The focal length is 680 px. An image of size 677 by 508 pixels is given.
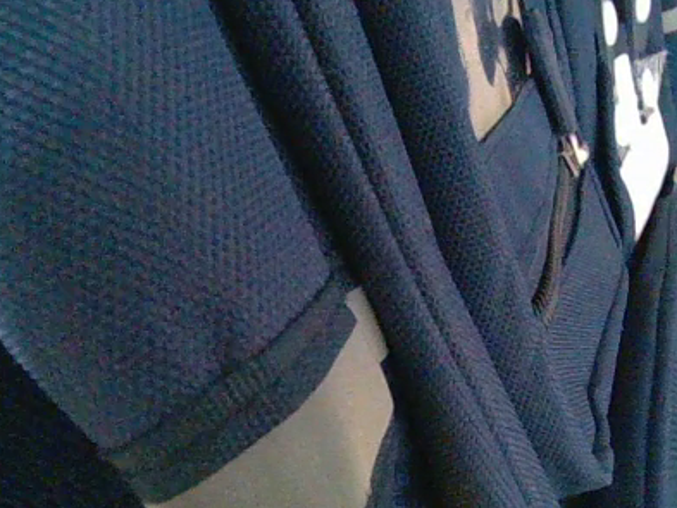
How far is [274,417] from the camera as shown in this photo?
5.6 centimetres

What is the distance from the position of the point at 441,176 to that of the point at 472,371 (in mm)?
31

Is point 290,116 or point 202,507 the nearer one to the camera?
point 202,507

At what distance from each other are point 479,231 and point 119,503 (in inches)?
2.72

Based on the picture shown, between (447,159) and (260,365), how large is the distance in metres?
0.062

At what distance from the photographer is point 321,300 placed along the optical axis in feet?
0.215

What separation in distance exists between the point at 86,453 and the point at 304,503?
1.52 inches

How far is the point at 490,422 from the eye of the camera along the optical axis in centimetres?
10.0

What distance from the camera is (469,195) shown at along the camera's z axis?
112 millimetres

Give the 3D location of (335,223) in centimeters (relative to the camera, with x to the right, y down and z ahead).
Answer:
(0.0, -0.4, 8.1)

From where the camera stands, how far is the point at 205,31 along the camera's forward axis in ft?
0.205

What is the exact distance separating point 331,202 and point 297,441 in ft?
0.105

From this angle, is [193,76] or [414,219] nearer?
[193,76]

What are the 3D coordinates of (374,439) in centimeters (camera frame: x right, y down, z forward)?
(0.4, 1.8, 6.6)

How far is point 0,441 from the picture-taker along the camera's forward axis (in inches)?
3.24

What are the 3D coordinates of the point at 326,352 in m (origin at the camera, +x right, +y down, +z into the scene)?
(-0.001, 0.009, 0.063)

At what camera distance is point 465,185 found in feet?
0.364

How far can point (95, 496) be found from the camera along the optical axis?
0.271 ft

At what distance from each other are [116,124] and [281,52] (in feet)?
0.090

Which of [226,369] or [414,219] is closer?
[226,369]

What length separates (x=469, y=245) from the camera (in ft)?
0.373
